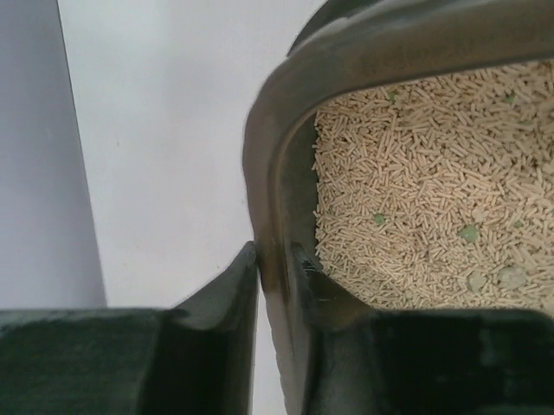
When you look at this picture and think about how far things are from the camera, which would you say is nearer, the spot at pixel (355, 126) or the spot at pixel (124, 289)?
The spot at pixel (355, 126) is in front.
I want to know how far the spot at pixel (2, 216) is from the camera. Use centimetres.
I'd say 41.3 centimetres.
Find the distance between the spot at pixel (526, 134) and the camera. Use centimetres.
Roughly 10.5 centimetres.
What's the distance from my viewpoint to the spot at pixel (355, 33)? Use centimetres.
Somewhere near 8.8 centimetres.
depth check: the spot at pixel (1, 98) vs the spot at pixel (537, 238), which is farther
That would be the spot at pixel (1, 98).
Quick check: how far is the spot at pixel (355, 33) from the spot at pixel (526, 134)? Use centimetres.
6.5 centimetres
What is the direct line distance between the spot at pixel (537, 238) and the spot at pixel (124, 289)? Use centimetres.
About 45.1 centimetres.
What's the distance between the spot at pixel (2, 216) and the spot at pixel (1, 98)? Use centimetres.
Around 15.5 centimetres, point to point.
